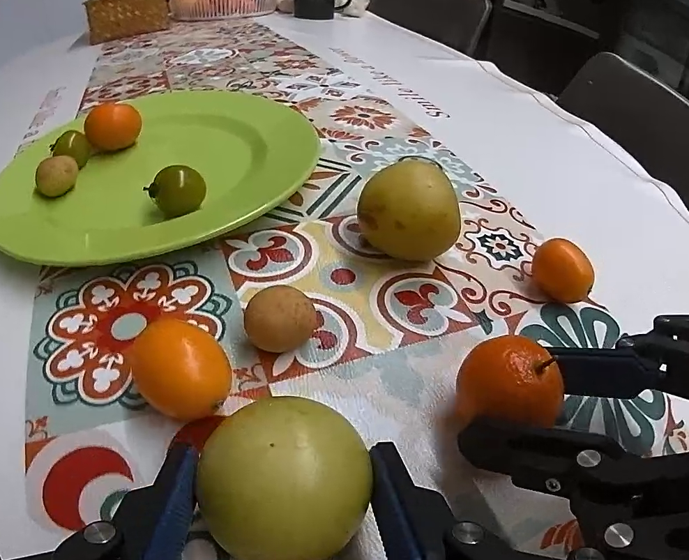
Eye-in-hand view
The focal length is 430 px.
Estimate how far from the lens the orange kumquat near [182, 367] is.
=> 12.5 centimetres
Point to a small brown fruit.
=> [280, 319]
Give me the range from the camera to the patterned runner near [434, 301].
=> 19.5 centimetres
